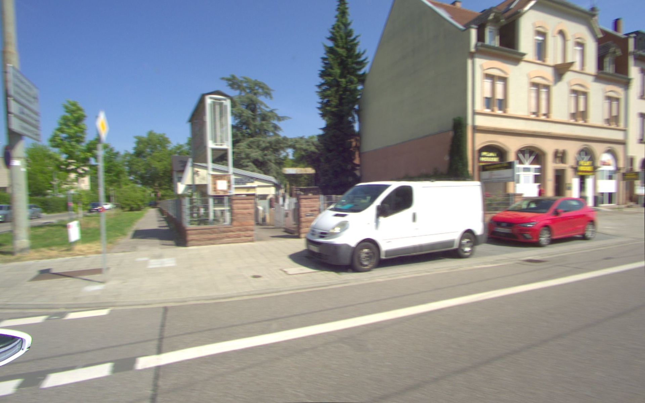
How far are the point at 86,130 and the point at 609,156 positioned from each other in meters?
34.2

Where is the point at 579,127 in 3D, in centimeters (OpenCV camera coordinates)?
(1753, -525, 2256)

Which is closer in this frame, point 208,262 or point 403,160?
point 208,262

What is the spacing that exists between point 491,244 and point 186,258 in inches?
351

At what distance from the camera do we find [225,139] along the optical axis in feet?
35.3

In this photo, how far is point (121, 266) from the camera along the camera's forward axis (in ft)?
22.8

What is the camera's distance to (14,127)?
328 inches

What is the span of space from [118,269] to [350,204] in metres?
5.06

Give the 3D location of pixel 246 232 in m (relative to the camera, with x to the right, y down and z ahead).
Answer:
(-2.41, 0.75, 10.41)

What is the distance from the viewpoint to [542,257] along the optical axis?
8510mm

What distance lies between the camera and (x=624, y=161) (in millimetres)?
24842

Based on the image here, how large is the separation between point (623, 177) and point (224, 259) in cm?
2632

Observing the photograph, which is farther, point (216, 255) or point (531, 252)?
point (531, 252)

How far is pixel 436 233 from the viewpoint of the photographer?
7.94 metres

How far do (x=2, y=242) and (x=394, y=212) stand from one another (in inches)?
458

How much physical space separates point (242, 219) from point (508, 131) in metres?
17.1

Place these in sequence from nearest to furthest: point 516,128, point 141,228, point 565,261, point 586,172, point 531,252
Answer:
point 565,261
point 531,252
point 141,228
point 516,128
point 586,172

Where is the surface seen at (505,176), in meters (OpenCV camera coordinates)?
(9.42, -1.54, 17.06)

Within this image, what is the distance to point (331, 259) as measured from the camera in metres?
6.99

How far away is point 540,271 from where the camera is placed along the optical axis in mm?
6808

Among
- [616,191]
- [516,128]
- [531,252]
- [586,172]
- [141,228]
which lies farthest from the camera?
[616,191]

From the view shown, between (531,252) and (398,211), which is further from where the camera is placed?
(531,252)

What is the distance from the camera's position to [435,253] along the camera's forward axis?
29.5 feet
